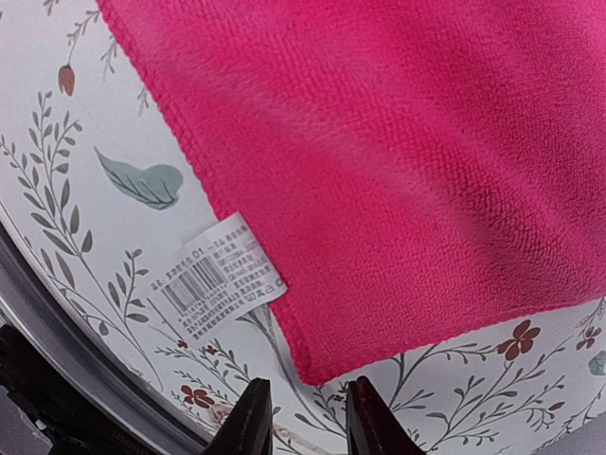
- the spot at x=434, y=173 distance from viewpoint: 7.2cm
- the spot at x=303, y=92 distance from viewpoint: 6.6cm
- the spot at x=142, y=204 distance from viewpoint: 8.1cm
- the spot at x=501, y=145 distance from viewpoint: 6.9cm
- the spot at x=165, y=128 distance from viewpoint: 7.2cm
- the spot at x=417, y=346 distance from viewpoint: 9.7cm
